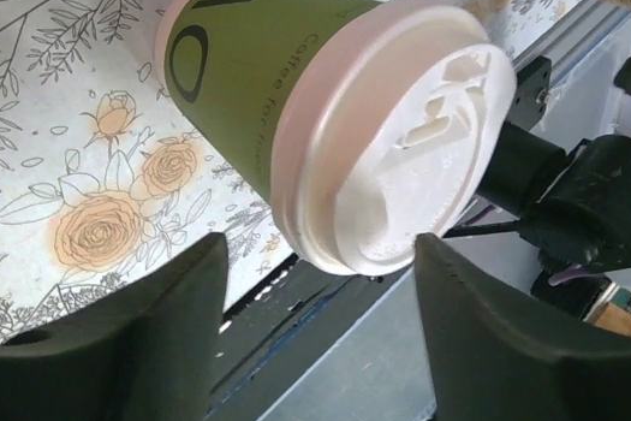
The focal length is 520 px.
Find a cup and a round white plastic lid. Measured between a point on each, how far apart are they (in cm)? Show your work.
Cup: pixel (344, 90), depth ≈ 12.6 cm
Round white plastic lid: pixel (404, 93), depth ≈ 12.6 cm
Offset across the image ≈ 1.5 cm
Depth offset = 12.6 − 12.6 = 0.0 cm
Distance = √(offset across the image² + depth offset²) = √(1.5² + 0.0²) = 1.5 cm
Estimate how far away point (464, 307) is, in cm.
10.3
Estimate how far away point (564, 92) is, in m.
0.513
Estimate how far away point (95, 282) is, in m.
0.240
